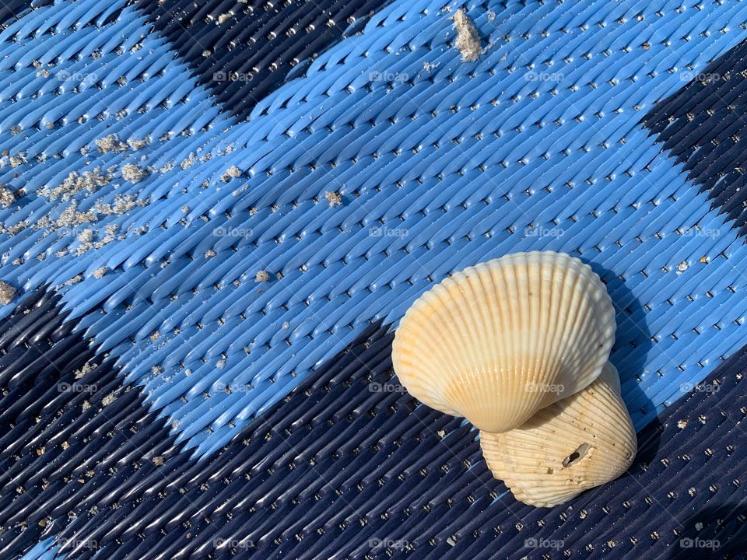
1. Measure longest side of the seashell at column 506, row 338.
4.9 centimetres
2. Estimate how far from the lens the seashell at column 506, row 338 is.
19.9 centimetres
